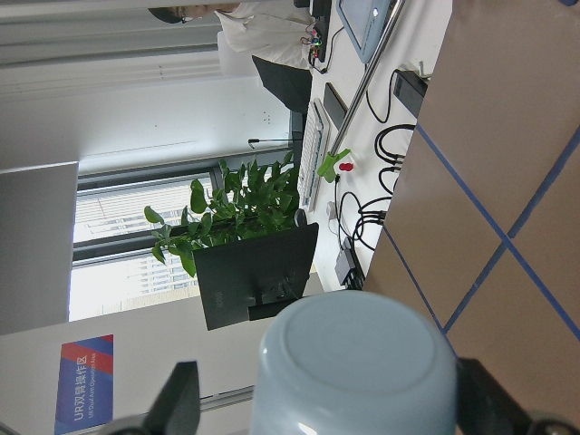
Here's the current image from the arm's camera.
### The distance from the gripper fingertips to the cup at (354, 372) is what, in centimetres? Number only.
2.6

